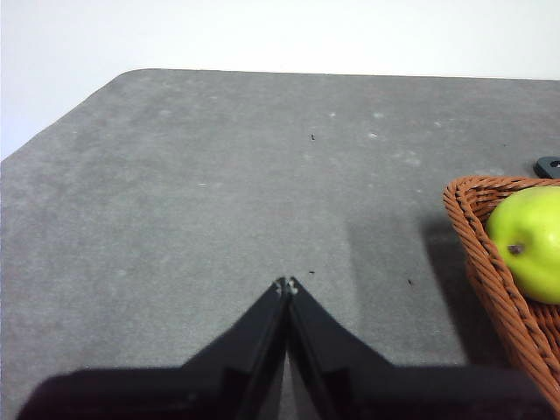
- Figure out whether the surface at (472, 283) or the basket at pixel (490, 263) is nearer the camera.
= basket at pixel (490, 263)
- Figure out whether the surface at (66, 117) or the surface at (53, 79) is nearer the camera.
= surface at (66, 117)
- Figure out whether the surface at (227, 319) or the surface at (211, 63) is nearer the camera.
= surface at (227, 319)
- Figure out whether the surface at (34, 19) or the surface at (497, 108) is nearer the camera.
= surface at (497, 108)
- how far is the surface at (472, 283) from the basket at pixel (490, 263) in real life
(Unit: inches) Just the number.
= 2.5
